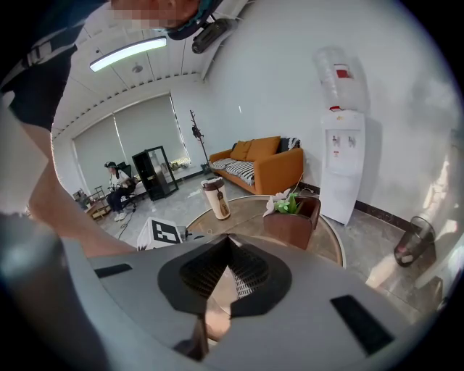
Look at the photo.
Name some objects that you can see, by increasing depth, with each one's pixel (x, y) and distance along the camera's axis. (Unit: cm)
white marker cube: [156, 232]; 14.9 cm
brown planter box: [296, 230]; 25.5 cm
orange sofa: [274, 174]; 101.2 cm
striped blanket: [244, 170]; 130.6 cm
orange cushion: [259, 148]; 144.5 cm
orange cushion: [241, 148]; 182.2 cm
black framed cabinet: [154, 169]; 193.0 cm
striped blanket: [222, 164]; 193.4 cm
coat rack: [196, 132]; 251.0 cm
black trash bin: [206, 169]; 296.1 cm

